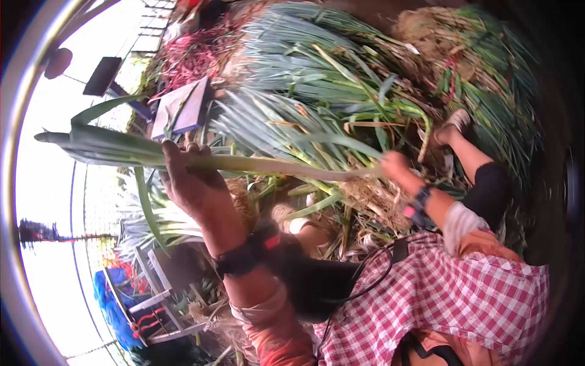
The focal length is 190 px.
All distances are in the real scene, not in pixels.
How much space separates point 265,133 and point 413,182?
52.6 centimetres

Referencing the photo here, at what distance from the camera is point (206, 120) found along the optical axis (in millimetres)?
791

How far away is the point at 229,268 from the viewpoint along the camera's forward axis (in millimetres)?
204

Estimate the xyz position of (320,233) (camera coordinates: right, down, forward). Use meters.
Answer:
(0.092, 0.141, 0.610)

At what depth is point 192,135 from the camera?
0.82 meters

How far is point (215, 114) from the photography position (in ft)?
3.01

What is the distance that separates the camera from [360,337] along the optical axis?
0.18 m

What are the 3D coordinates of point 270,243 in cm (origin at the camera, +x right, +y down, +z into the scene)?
(-2.7, 6.5, 22.6)

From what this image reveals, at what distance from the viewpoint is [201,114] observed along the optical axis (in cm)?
79.0

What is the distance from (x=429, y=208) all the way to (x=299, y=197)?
474 mm

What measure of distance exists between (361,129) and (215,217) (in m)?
0.59

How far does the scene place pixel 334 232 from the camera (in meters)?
0.68

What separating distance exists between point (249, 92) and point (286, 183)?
42.5 centimetres

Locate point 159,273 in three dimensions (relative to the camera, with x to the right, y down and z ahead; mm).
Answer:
(-487, 304, 509)

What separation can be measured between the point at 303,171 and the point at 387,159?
0.889 ft

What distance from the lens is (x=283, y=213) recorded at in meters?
0.67

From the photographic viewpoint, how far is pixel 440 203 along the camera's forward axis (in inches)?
11.19
